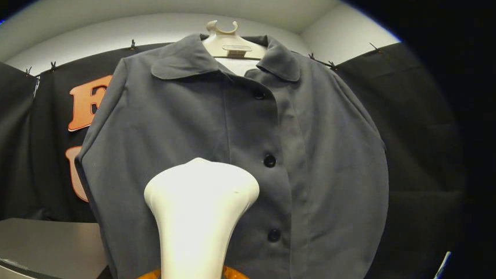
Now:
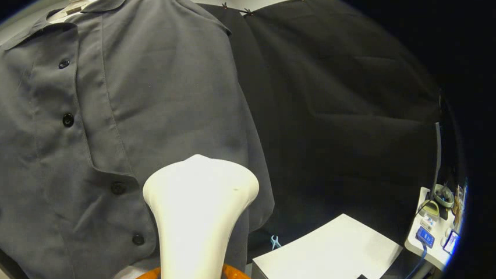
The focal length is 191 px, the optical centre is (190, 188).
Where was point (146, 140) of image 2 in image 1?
[326, 254]
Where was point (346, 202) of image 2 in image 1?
[391, 269]
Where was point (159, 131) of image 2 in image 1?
[336, 247]
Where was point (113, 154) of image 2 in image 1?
[304, 264]
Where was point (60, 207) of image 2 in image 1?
out of view
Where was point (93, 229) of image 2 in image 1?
out of view
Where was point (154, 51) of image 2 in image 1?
[343, 169]
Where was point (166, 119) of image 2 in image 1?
[342, 238]
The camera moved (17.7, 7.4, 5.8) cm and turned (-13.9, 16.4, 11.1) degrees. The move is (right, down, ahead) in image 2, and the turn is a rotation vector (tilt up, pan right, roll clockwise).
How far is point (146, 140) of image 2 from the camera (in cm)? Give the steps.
In image 1: (326, 254)
Lens distortion: too large to triangulate
Depth ≈ 19.4 cm
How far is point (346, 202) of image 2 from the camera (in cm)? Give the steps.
In image 1: (391, 269)
Lens distortion: too large to triangulate
Depth ≈ 74.8 cm
